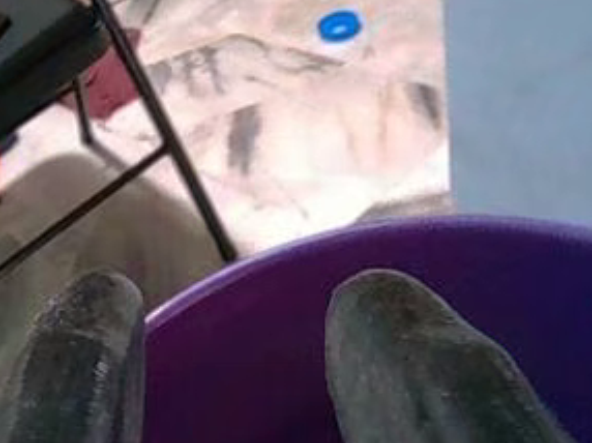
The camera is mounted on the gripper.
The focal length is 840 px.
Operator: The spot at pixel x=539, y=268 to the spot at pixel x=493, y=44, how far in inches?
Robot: approx. 6.0 inches
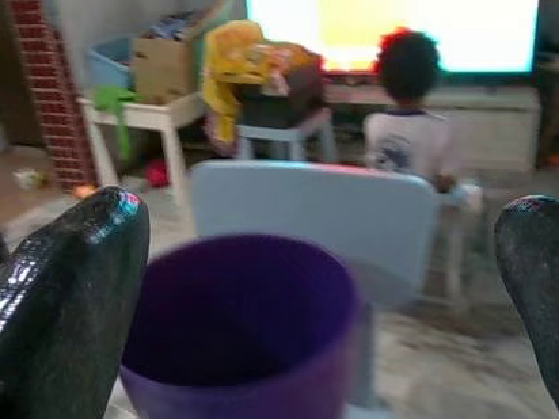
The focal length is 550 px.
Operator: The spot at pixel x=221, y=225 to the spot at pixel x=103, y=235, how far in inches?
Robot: approx. 30.1 inches
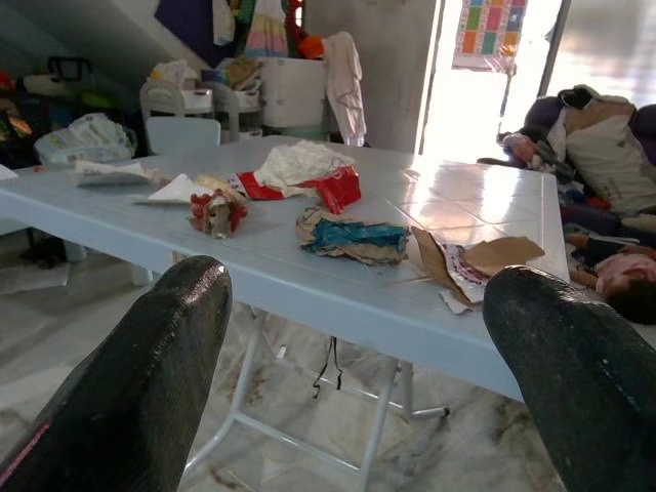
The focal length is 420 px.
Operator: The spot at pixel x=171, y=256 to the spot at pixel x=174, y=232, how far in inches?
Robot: approx. 1.7 inches
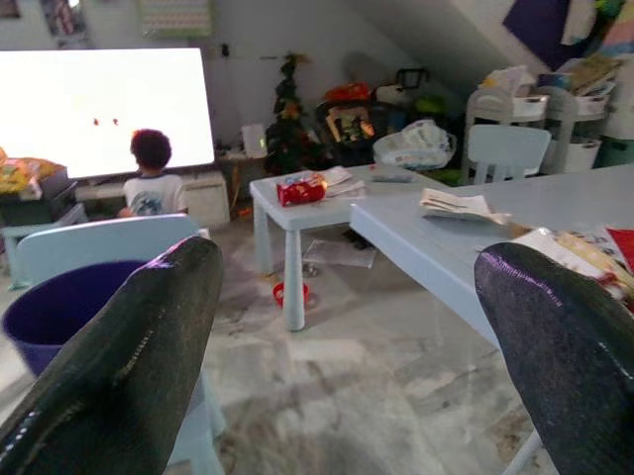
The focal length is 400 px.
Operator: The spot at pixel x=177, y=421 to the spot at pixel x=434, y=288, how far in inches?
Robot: approx. 16.8 inches
